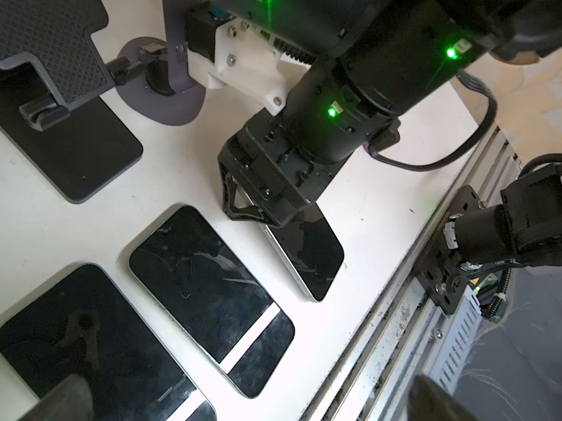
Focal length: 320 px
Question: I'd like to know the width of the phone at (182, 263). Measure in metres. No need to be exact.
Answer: 0.07 m

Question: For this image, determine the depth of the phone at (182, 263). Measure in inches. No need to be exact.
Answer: 10 in

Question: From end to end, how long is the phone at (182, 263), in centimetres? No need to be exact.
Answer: 14 cm

